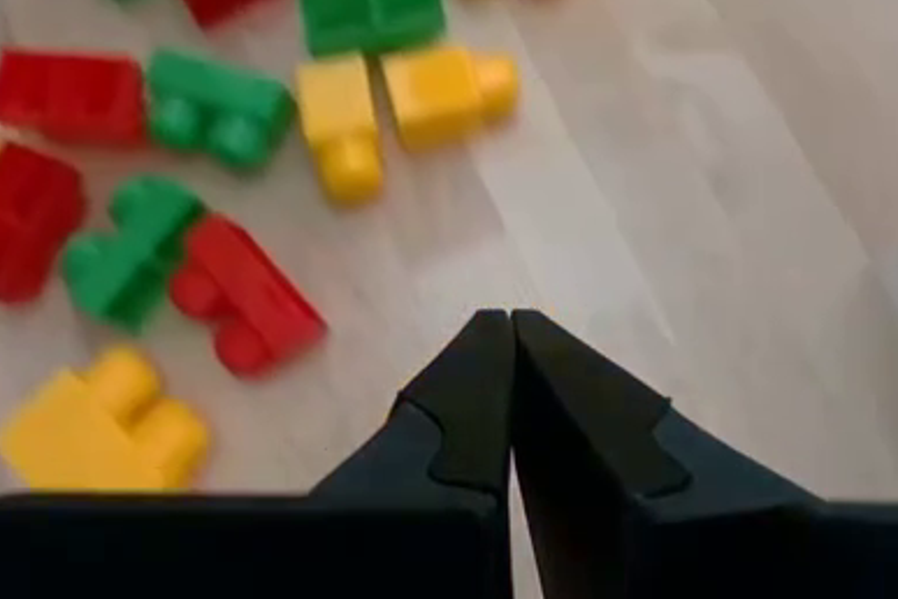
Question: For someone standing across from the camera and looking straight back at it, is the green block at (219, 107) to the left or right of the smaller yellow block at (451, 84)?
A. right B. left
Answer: A

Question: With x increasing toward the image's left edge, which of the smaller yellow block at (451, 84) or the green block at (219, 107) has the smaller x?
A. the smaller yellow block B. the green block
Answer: A

